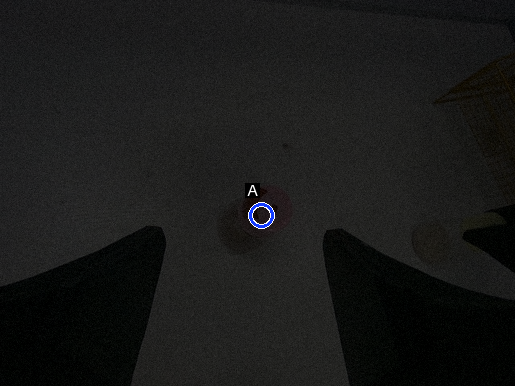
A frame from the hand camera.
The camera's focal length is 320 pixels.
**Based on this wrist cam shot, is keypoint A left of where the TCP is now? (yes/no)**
No.

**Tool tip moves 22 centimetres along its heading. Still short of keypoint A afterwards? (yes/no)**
No.

